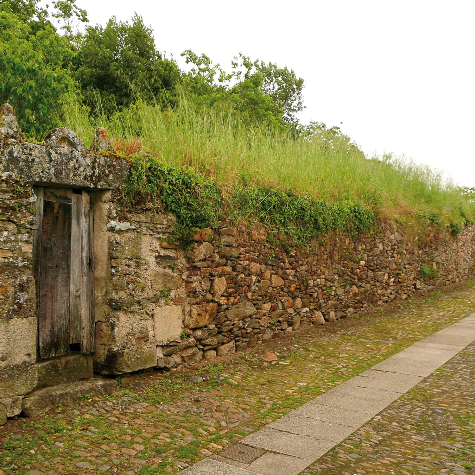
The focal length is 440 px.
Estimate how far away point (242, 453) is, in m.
3.764
